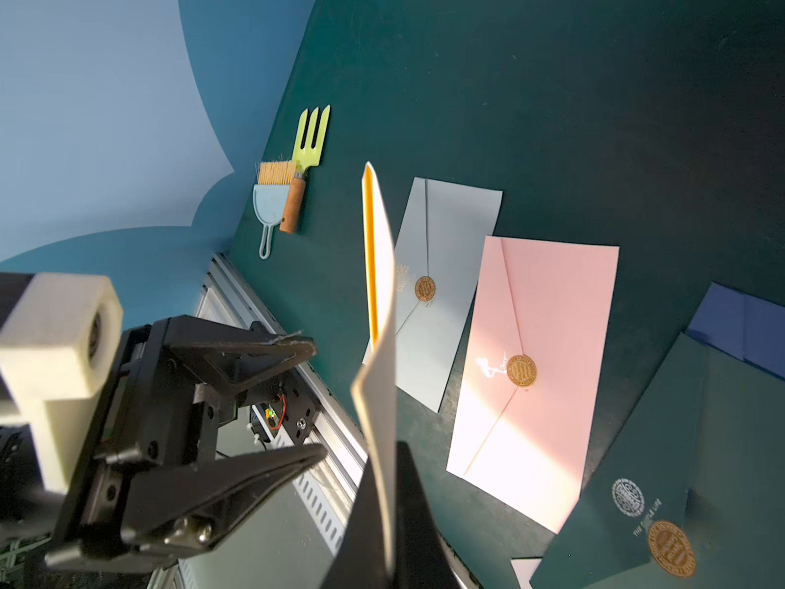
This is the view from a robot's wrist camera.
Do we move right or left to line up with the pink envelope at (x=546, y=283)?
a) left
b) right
b) right
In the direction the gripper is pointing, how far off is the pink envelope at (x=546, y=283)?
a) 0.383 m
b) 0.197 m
b) 0.197 m
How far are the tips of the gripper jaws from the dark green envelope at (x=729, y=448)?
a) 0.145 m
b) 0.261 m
b) 0.261 m
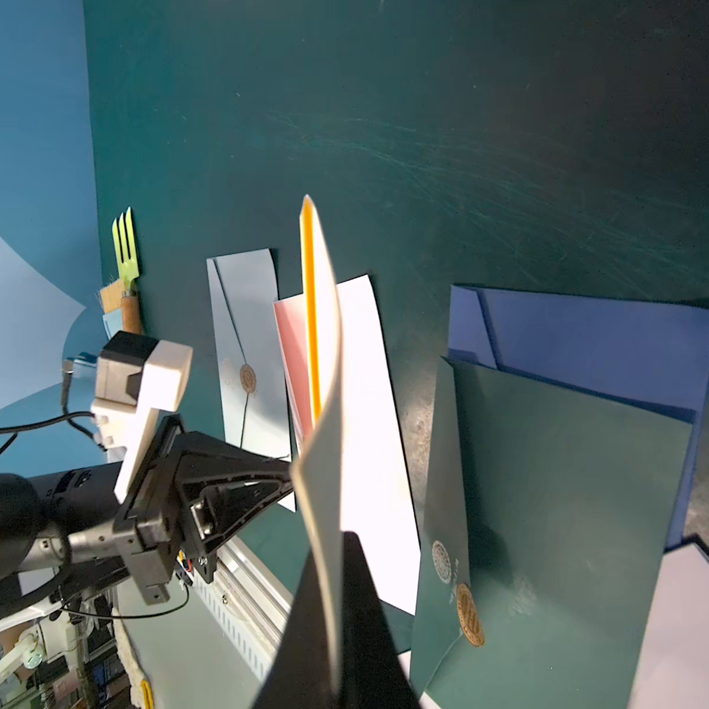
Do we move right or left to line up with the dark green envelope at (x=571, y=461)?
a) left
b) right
b) right
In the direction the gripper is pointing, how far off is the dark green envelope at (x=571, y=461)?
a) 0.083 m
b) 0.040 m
a) 0.083 m
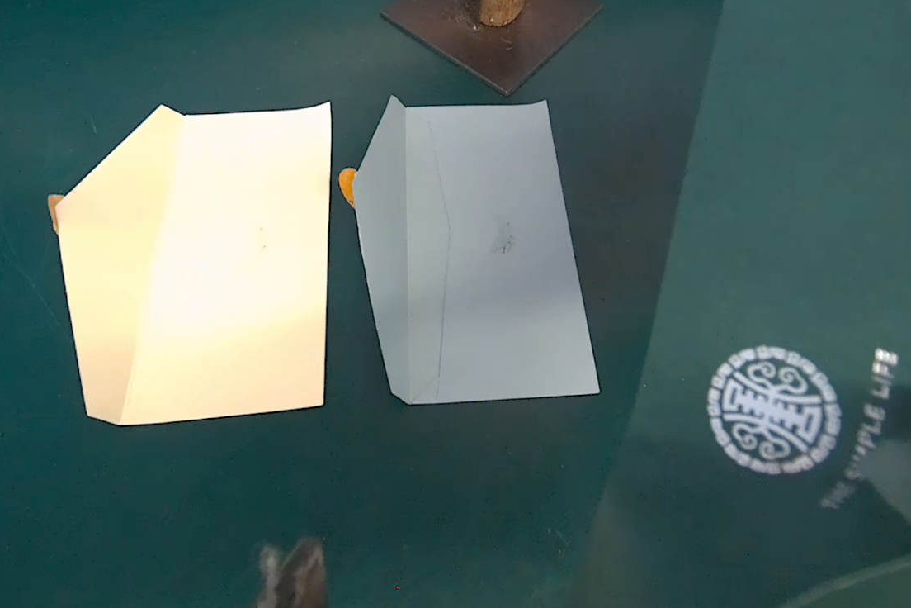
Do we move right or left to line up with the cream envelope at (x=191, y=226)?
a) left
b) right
a) left
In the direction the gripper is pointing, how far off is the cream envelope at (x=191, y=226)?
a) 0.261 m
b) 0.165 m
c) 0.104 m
a) 0.261 m
